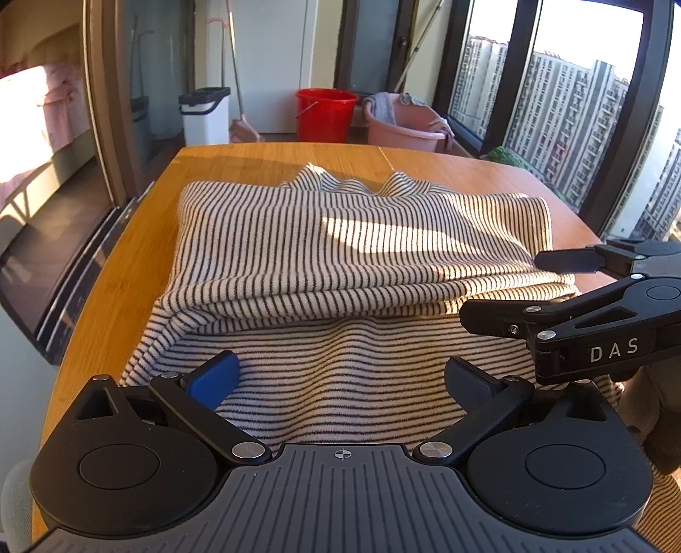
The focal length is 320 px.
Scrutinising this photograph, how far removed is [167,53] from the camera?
1.164 meters

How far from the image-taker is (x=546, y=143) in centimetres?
94.2

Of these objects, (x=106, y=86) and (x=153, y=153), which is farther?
(x=153, y=153)

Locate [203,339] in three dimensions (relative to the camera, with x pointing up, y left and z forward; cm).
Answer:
(-2.9, 7.0, 15.1)

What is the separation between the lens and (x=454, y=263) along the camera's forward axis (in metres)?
0.183

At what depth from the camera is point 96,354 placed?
0.480ft

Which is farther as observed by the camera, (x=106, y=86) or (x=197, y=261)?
(x=106, y=86)

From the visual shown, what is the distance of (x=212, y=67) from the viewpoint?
4.569 feet

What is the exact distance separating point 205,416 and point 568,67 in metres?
1.343

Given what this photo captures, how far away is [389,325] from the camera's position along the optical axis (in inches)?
6.73

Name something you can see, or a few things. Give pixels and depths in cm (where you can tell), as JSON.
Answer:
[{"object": "wooden table", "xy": [128, 263], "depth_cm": 20.1}, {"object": "white bin", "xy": [207, 113], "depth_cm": 114.2}, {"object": "pink basin", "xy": [405, 127]}, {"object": "red bucket", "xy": [325, 113], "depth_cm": 143.1}]

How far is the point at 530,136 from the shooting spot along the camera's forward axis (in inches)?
40.49

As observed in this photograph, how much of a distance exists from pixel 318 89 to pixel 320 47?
283 mm

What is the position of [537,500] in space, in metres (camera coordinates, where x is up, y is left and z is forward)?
(-0.039, -0.036, 0.039)

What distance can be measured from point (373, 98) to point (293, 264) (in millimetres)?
1607

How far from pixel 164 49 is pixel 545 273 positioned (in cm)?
189.0

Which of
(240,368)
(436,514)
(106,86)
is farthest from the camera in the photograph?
(106,86)

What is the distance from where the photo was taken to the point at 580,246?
29.2 cm
